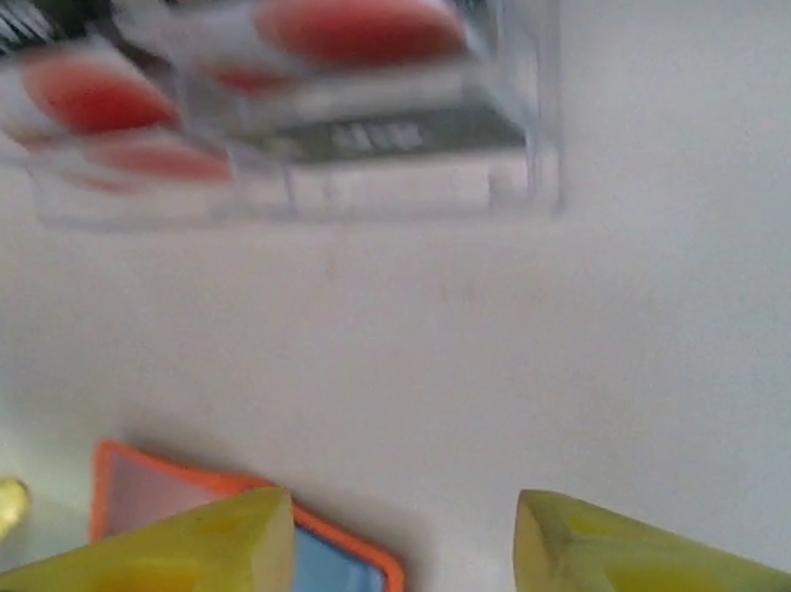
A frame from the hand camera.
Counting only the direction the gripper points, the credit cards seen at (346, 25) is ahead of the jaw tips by 11.0 cm.
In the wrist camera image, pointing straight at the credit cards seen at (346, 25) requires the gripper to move up.
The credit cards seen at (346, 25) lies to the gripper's left.
